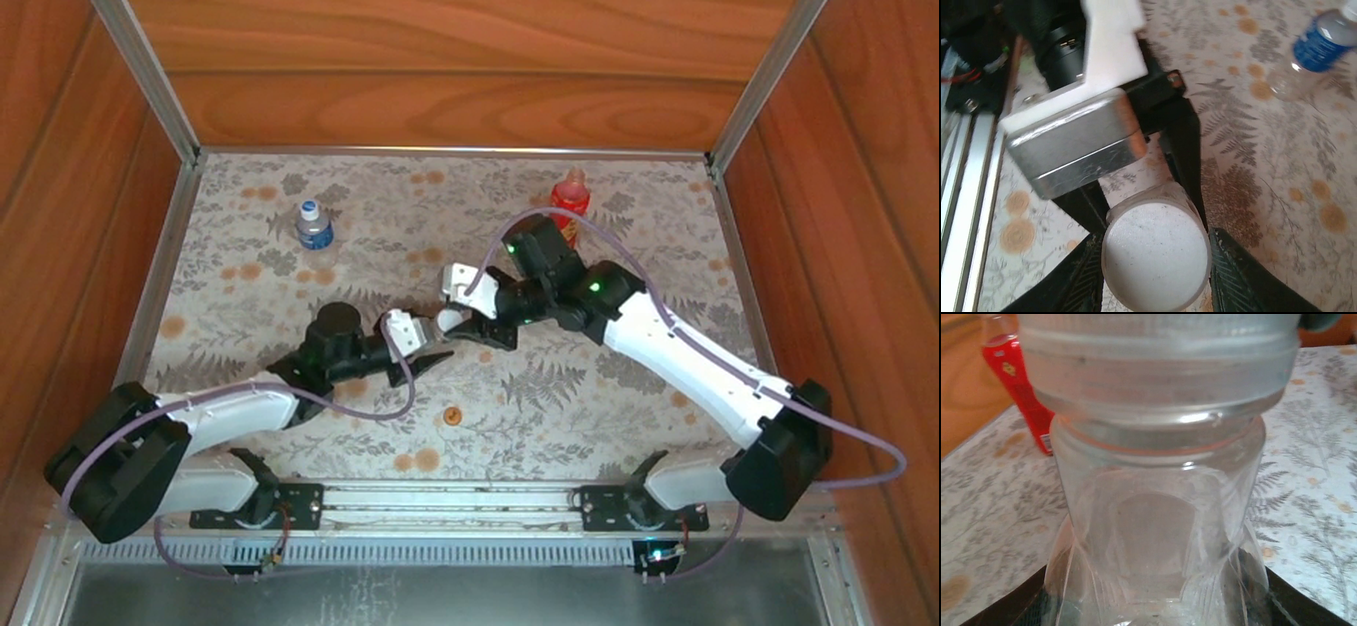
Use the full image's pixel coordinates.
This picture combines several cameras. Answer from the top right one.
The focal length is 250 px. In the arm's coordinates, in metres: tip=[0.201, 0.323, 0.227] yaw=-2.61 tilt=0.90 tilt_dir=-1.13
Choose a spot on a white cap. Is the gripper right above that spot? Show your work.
White cap: pixel (1156, 255)
Going straight down, the gripper lands at: (1155, 243)
Gap right in the image ≈ -0.001 m
Gap up in the image ≈ -0.005 m
Image right, in the arm's axes = (cos(yaw), sin(yaw)) = (cos(-2.61), sin(-2.61)) = (-0.862, -0.507)
Image up, in the arm's axes = (-sin(yaw), cos(yaw)) = (0.507, -0.862)
Move = gap right × image right + gap up × image up = -0.001 × (-0.862, -0.507) + (-0.005) × (0.507, -0.862) = (-0.002, 0.005) m
Goal = tip + move = (0.201, 0.323) + (-0.002, 0.005) = (0.199, 0.328) m
Distance to move = √((-0.002)² + 0.005²) = 0.005 m
Lined up (within 0.02 m)? 0.005 < 0.02, so yes
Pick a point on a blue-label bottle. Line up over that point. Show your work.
Blue-label bottle: pixel (1318, 49)
Going straight down, the gripper lands at: (1155, 243)
Gap right in the image ≈ 0.222 m
Gap up in the image ≈ 0.242 m
Image right, in the arm's axes = (cos(yaw), sin(yaw)) = (cos(-2.61), sin(-2.61)) = (-0.862, -0.507)
Image up, in the arm's axes = (-sin(yaw), cos(yaw)) = (0.507, -0.862)
Move = gap right × image right + gap up × image up = 0.222 × (-0.862, -0.507) + 0.242 × (0.507, -0.862) = (-0.069, -0.321) m
Goal = tip + move = (0.201, 0.323) + (-0.069, -0.321) = (0.132, 0.002) m
Distance to move = √((-0.069)² + (-0.321)²) = 0.328 m
Lined up before moving (within 0.02 m)? 0.328 ≥ 0.02, so no
